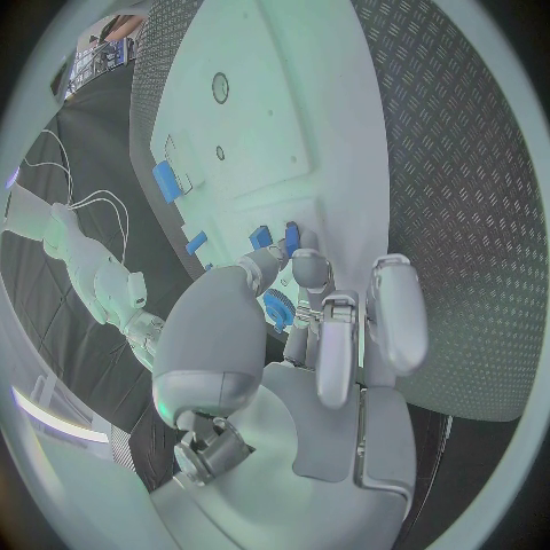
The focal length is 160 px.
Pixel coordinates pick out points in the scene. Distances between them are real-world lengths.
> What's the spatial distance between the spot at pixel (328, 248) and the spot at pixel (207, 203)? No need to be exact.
Somewhere around 18 centimeters.
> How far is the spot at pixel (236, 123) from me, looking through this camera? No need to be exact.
10 centimeters from the camera.
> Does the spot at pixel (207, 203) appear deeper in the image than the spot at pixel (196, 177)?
yes
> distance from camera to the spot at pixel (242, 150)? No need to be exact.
That's 12 centimeters.
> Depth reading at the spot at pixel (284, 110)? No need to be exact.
Its depth is about 8 centimeters.
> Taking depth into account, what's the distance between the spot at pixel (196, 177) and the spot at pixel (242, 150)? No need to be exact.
My estimate is 9 centimeters.
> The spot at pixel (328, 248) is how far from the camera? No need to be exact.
About 13 centimeters from the camera.
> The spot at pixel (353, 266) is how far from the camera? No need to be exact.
About 12 centimeters.
